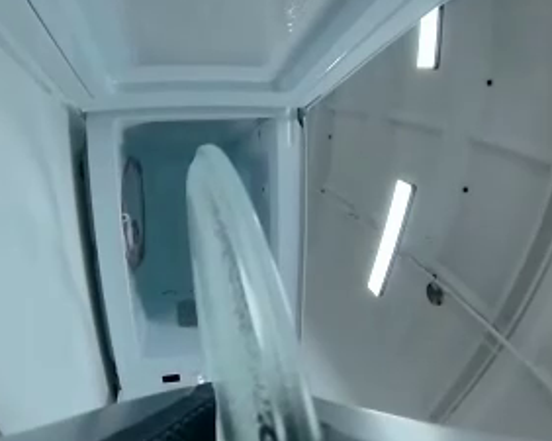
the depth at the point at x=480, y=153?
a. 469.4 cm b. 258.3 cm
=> b. 258.3 cm
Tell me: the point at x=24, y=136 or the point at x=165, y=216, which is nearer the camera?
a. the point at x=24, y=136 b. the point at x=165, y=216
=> a. the point at x=24, y=136
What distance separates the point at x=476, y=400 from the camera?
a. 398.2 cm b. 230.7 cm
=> b. 230.7 cm
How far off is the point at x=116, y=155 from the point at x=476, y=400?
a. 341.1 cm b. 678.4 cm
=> a. 341.1 cm
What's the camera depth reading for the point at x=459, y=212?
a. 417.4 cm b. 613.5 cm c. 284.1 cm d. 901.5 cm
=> c. 284.1 cm
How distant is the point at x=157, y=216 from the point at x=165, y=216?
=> 1.5 cm
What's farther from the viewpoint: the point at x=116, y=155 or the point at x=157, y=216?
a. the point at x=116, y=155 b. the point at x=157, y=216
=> b. the point at x=157, y=216
